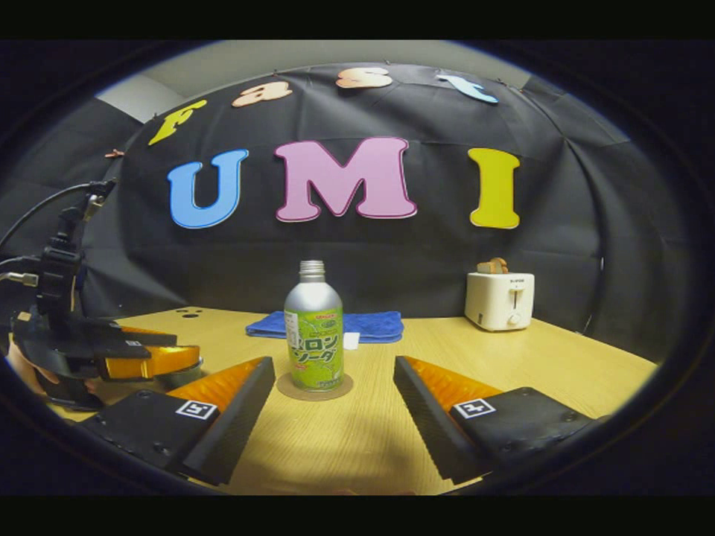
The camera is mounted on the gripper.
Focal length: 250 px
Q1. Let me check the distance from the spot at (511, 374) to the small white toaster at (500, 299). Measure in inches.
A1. Around 7.9 inches, point to point.

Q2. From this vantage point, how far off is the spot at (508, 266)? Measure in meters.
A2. Approximately 0.557 meters.

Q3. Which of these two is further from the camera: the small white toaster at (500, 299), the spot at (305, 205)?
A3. It's the spot at (305, 205).

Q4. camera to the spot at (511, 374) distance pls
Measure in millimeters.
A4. 250 millimeters or so.

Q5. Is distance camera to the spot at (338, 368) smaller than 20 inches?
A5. yes

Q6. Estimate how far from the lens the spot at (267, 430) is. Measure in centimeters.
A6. I'd estimate 17.0 centimeters.

